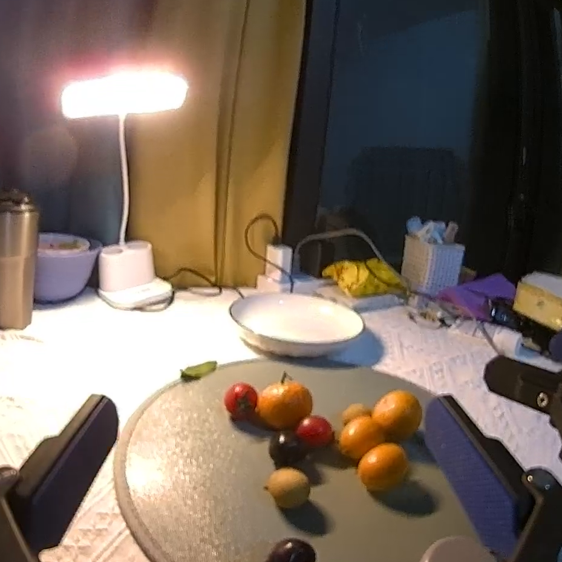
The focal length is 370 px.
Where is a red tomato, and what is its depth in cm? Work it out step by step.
Position in the image: (239, 397)
Edges: (240, 382), (240, 419)
Apparent size = 419 - 382 = 37 px
True size ≈ 3.1 cm
Distance from the camera = focal length × true size / apparent size = 370 × 3.1 / 37 = 31.0 cm
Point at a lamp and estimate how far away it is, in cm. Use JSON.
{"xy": [135, 91], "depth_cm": 37.1}
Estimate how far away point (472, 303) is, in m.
0.58
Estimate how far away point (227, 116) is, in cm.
55.0
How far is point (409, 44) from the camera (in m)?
0.72
